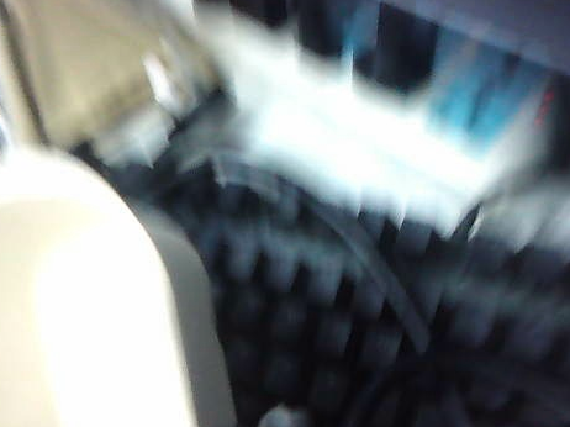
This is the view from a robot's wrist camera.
- Distance of the spot at pixel x=53, y=331 relative to the spot at pixel x=502, y=336 (centimeters)?
- The distance is about 15.9 cm.
- What's the distance to the spot at pixel x=289, y=99 from the camera position (centimeters)?
- It's 30.2 cm away.
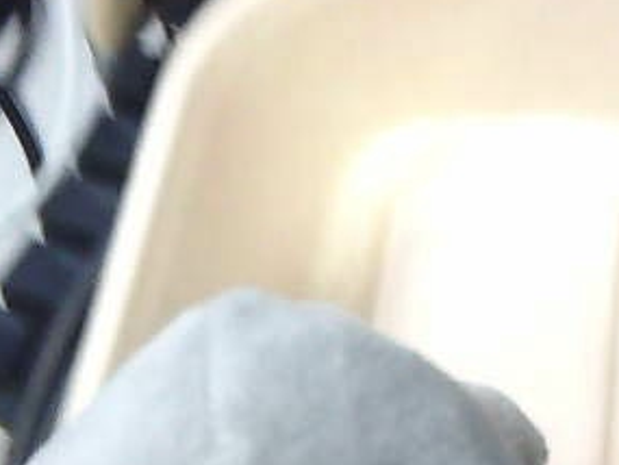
- Distance of the spot at pixel x=481, y=272 relative to the spot at pixel x=20, y=331 (centimeters)?
- The distance is about 11.1 cm.
- What's the distance to the spot at pixel x=203, y=105 from the camera position (centimeters)?
- It's 18.7 cm away.
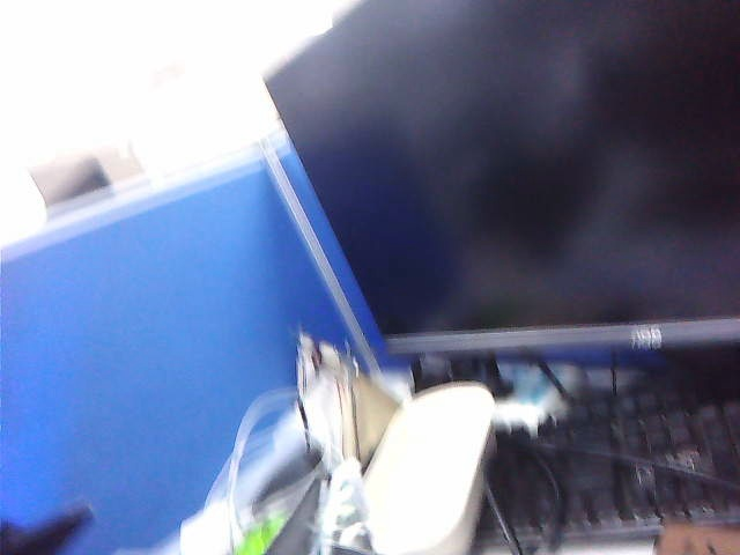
- Distance of the spot at pixel x=178, y=237 relative to the spot at pixel x=148, y=371 (centimeters)?
- The distance is about 18.2 cm.
- What's the distance to the spot at pixel x=148, y=371 from the camera position (centimeters)?
- It's 67.5 cm away.
